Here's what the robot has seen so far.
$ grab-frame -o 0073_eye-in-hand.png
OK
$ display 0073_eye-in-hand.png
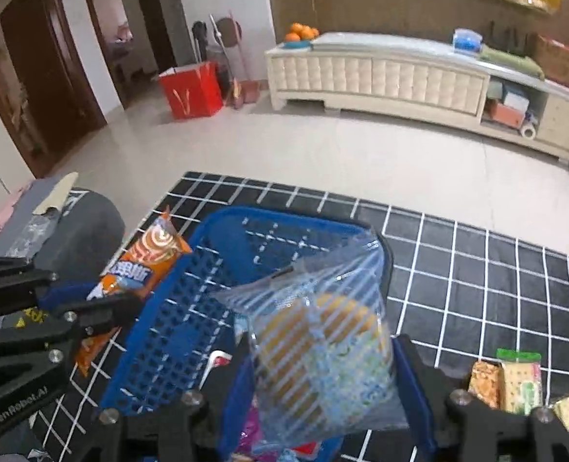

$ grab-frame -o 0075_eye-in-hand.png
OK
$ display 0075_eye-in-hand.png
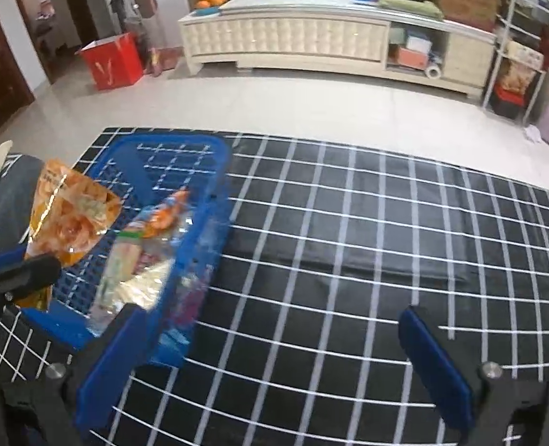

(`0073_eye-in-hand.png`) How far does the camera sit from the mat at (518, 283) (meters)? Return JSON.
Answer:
{"result_m": 0.261}
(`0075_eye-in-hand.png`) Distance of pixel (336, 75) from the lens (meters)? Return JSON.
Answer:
{"result_m": 1.354}
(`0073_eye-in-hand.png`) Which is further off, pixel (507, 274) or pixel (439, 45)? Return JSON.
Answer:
{"result": "pixel (439, 45)"}
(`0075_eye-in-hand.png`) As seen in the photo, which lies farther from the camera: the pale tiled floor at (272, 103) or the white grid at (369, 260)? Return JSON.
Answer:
{"result": "pale tiled floor"}
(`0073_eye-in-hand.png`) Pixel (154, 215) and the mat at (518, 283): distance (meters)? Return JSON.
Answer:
{"result_m": 0.532}
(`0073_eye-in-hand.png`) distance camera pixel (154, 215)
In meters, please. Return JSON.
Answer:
{"result_m": 0.469}
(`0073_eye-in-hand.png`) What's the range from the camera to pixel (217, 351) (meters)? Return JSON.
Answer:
{"result_m": 0.277}
